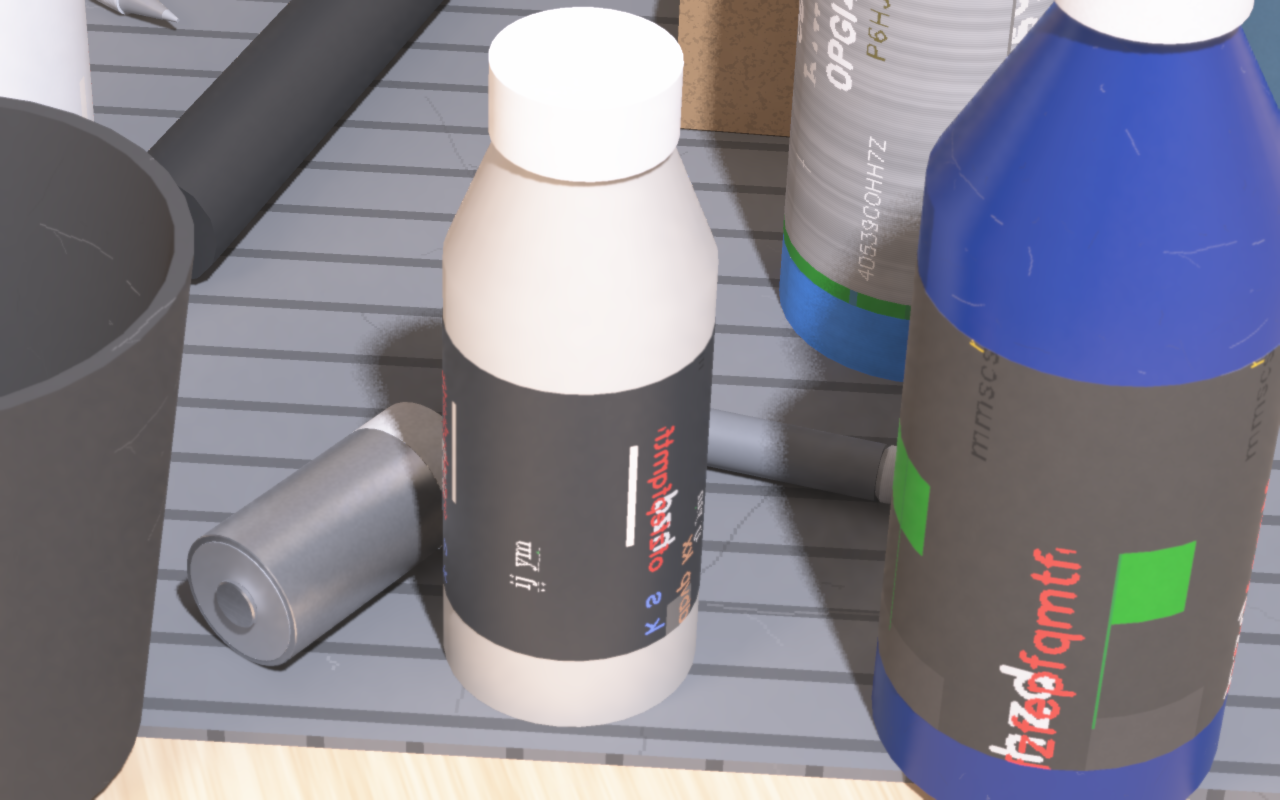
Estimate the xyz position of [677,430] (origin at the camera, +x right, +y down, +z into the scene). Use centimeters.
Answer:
(0.6, 0.5, 53.1)

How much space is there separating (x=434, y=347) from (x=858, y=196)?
90 millimetres

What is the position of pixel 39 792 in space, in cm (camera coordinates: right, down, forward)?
(-9.7, 6.3, 53.0)

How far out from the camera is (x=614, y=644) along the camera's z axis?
1.807 feet

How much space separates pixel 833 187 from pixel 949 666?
0.414 feet

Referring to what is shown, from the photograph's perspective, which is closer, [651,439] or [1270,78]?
[651,439]

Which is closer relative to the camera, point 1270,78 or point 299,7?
point 1270,78

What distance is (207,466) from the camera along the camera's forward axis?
2.014ft

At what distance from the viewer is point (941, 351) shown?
1.651 ft

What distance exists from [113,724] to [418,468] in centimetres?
7.5

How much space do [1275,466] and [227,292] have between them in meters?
0.209

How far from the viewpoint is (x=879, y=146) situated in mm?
613

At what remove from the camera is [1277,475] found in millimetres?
623

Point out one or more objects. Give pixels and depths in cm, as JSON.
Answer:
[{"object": "battery", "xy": [324, 537], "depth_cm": 56.2}]

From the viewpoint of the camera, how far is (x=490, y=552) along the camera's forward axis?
543 millimetres

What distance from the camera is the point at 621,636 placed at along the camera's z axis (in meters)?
0.550

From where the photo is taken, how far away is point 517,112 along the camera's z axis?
19.65 inches

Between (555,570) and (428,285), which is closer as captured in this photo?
(555,570)
